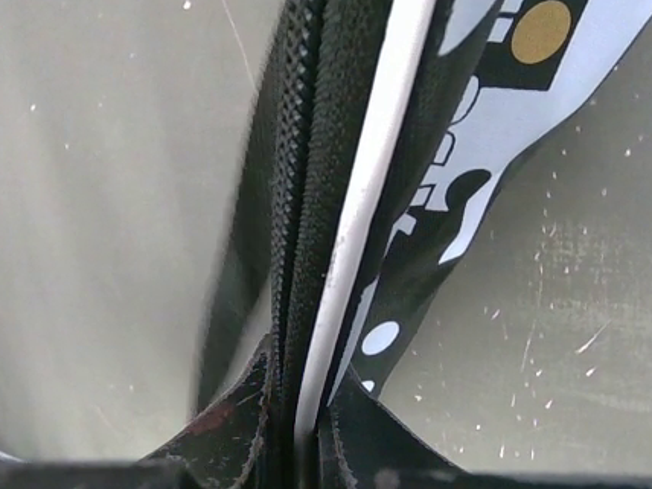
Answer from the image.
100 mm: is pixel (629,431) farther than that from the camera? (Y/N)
Y
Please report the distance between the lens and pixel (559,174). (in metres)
0.208 m
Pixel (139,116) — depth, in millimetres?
313 mm
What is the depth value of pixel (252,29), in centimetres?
26.1 cm
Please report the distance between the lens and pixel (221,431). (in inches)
3.4 in
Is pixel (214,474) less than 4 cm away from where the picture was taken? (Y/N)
N
